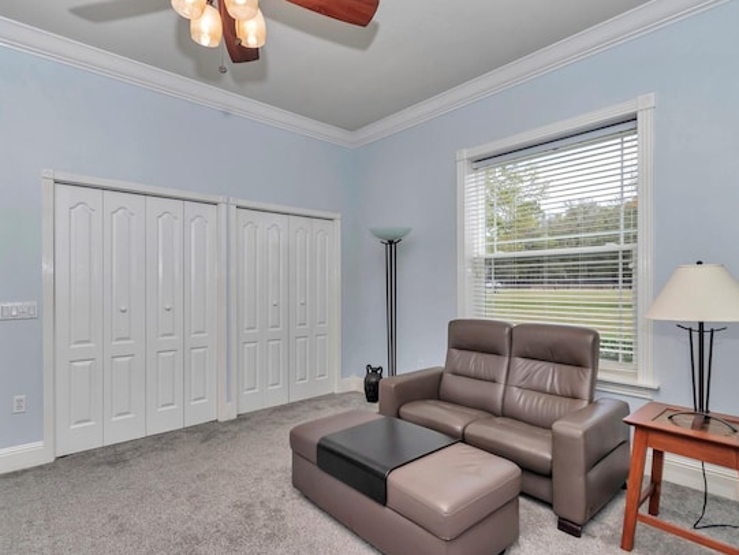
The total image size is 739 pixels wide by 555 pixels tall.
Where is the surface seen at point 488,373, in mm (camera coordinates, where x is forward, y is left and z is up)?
(2988, -855, -696)

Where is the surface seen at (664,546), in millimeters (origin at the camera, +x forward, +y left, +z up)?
(1957, -1384, -1261)

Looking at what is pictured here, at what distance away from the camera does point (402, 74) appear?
11.5 ft

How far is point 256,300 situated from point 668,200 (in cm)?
340

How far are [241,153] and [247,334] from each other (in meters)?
1.75

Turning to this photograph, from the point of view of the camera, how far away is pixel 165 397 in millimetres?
3496

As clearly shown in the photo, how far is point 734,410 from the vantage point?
242 centimetres

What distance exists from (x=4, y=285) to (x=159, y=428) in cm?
158

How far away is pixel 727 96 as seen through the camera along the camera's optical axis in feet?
8.03

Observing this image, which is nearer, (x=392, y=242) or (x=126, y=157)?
(x=126, y=157)

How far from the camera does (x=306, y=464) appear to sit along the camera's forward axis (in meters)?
2.32

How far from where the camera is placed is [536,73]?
3.28m

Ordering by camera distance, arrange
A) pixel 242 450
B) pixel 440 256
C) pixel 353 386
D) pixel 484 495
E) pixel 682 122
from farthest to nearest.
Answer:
pixel 353 386
pixel 440 256
pixel 242 450
pixel 682 122
pixel 484 495

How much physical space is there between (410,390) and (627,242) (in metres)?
1.84

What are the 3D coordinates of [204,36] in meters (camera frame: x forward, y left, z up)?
(1.74, 0.70, 1.02)

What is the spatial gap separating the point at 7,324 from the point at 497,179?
12.8 feet

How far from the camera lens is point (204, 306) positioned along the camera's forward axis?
12.1 feet

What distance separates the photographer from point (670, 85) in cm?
265

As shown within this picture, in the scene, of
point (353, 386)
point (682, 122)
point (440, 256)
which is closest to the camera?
point (682, 122)

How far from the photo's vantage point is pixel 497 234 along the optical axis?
12.0ft

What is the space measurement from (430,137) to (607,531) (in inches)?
133

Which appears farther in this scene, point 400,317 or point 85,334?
point 400,317
